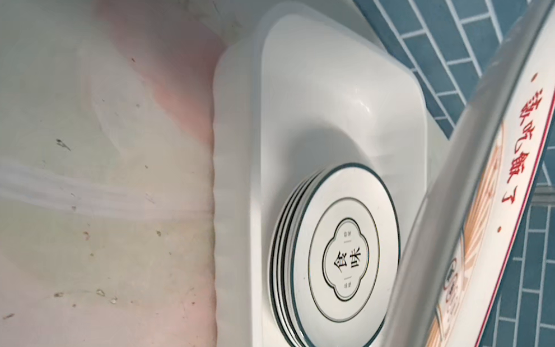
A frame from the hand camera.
The distance from the camera to the spot at (229,43) is 0.331 m.
When the spot at (533,246) and the spot at (541,106) are compared by distance to the camera, the closer is the spot at (541,106).
The distance of the spot at (515,315) from the spot at (403,21) is about 0.598 m.
